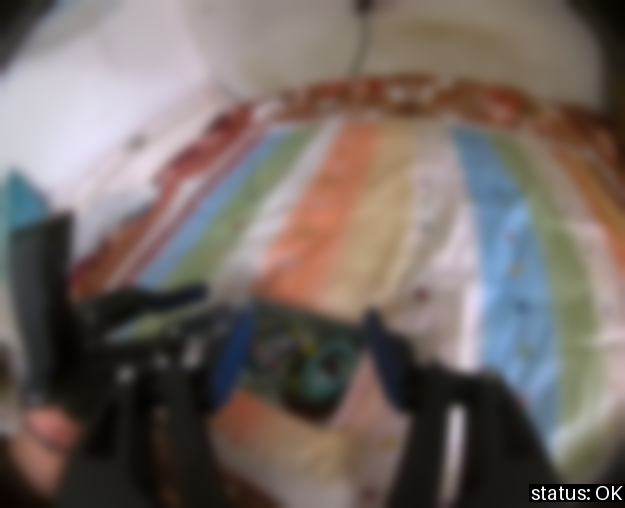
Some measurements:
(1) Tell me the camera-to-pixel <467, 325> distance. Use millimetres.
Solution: 215mm
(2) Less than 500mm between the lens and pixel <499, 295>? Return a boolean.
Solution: true
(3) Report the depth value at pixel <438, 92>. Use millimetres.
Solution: 652mm
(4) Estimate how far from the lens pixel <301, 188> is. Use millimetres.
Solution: 481mm
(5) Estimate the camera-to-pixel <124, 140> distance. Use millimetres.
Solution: 724mm
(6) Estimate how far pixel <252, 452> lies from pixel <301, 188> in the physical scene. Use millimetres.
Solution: 456mm
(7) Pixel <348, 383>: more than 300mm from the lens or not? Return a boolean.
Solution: false
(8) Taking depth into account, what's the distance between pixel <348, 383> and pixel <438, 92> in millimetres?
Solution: 963mm
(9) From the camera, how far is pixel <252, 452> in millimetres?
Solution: 180mm
